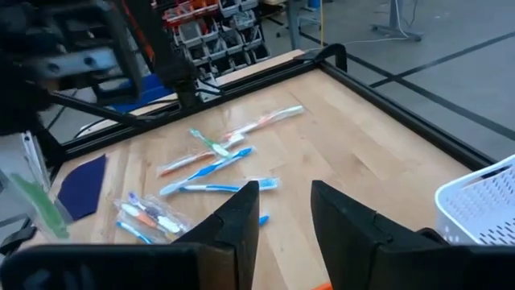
fingertips to the white basket at <475, 200> ... 281 mm
lateral correction for the green-bristled toothbrush at <217, 148> ... left
